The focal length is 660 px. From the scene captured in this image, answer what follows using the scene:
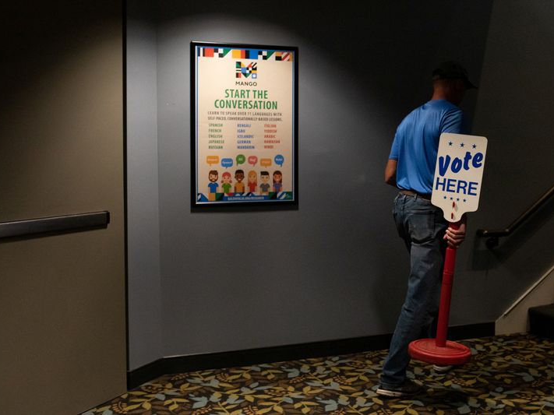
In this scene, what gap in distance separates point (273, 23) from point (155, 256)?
1.47 m

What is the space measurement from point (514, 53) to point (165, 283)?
2.65m

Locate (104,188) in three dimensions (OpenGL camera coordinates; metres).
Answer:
(-0.82, 0.09, -3.15)

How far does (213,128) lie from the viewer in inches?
145

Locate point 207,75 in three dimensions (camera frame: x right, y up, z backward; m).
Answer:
(-0.38, 0.73, -3.64)

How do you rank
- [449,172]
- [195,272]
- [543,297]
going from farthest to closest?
[543,297] > [195,272] > [449,172]

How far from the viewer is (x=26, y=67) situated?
108 inches

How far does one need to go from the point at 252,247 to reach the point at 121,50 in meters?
1.32

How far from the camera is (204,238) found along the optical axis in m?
3.72

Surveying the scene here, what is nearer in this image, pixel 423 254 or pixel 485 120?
pixel 423 254

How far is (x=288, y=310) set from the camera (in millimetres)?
3932

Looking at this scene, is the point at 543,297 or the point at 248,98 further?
the point at 543,297

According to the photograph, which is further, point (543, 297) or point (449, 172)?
point (543, 297)

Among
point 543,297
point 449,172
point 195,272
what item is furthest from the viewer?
point 543,297

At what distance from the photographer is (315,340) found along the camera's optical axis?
399 cm

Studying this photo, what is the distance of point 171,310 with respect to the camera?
145 inches

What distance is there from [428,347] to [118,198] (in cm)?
165

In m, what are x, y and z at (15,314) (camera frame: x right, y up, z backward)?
(-1.10, -0.45, -2.77)

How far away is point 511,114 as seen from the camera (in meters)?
4.31

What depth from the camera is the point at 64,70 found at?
2.92 m

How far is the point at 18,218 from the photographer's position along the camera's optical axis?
276cm

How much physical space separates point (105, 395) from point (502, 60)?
10.2ft

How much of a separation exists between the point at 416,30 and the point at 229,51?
119 centimetres
